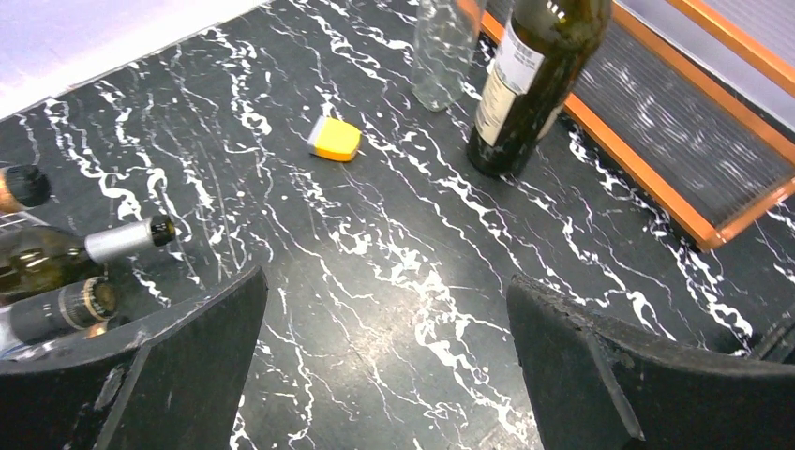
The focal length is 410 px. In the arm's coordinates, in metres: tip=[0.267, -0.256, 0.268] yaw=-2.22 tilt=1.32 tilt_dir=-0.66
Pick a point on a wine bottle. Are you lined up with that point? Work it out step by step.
Wine bottle: pixel (556, 28)
Where the gripper would land if it went straight down: (375, 364)
Offset right in the image ≈ 0.126 m
Offset up in the image ≈ 0.210 m
Image right, in the arm's axes = (cos(yaw), sin(yaw)) = (cos(-2.22), sin(-2.22)) = (-0.605, -0.797)
Image up, in the arm's axes = (-sin(yaw), cos(yaw)) = (0.797, -0.605)
Move = offset right × image right + offset up × image up = 0.126 × (-0.605, -0.797) + 0.210 × (0.797, -0.605) = (0.091, -0.227) m
Goal = tip + move = (0.267, -0.256) + (0.091, -0.227) = (0.358, -0.483) m
Distance to move = √(0.091² + (-0.227)²) = 0.245 m
Lined up (within 0.02 m)? 0.245 ≥ 0.02, so no
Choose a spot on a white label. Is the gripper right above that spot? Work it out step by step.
White label: pixel (517, 65)
Where the gripper would land if it went straight down: (375, 364)
Offset right in the image ≈ 0.110 m
Offset up in the image ≈ 0.211 m
Image right, in the arm's axes = (cos(yaw), sin(yaw)) = (cos(-2.22), sin(-2.22)) = (-0.605, -0.797)
Image up, in the arm's axes = (-sin(yaw), cos(yaw)) = (0.797, -0.605)
Move = offset right × image right + offset up × image up = 0.110 × (-0.605, -0.797) + 0.211 × (0.797, -0.605) = (0.102, -0.215) m
Goal = tip + move = (0.267, -0.256) + (0.102, -0.215) = (0.369, -0.471) m
Distance to move = √(0.102² + (-0.215)²) = 0.238 m
Lined up (within 0.02 m)? 0.238 ≥ 0.02, so no
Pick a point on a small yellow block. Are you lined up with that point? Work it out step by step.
Small yellow block: pixel (335, 136)
Where the gripper would land if it went straight down: (375, 364)
Offset right in the image ≈ -0.050 m
Offset up in the image ≈ 0.242 m
Image right, in the arm's axes = (cos(yaw), sin(yaw)) = (cos(-2.22), sin(-2.22)) = (-0.605, -0.797)
Image up, in the arm's axes = (-sin(yaw), cos(yaw)) = (0.797, -0.605)
Move = offset right × image right + offset up × image up = -0.050 × (-0.605, -0.797) + 0.242 × (0.797, -0.605) = (0.223, -0.107) m
Goal = tip + move = (0.267, -0.256) + (0.223, -0.107) = (0.490, -0.363) m
Distance to move = √(0.223² + (-0.107)²) = 0.247 m
Lined up (within 0.02 m)? 0.247 ≥ 0.02, so no
